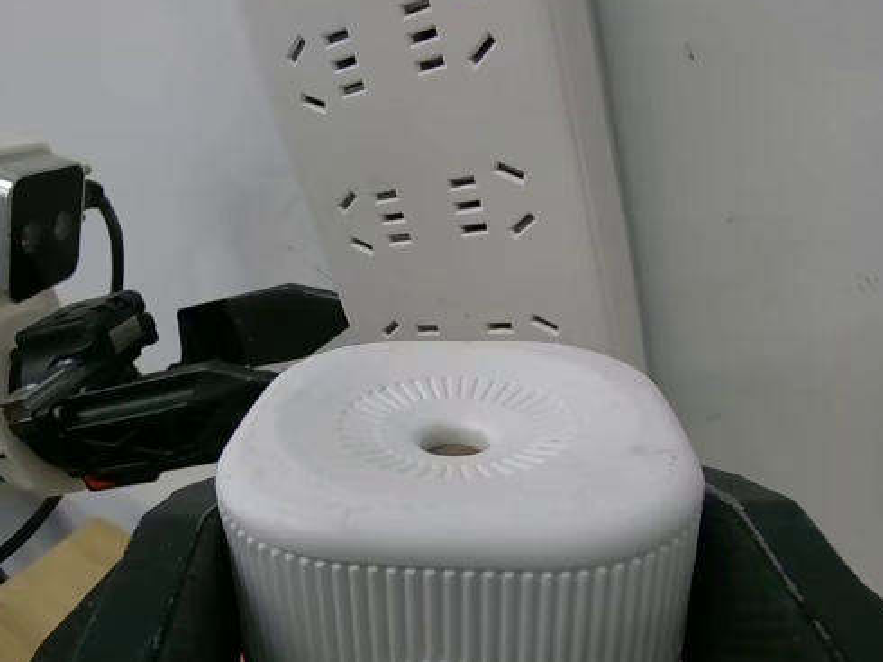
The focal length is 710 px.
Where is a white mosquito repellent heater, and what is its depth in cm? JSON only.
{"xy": [464, 520], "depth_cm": 6.8}
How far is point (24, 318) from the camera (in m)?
0.233
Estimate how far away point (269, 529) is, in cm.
7.1
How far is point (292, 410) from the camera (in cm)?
9.3
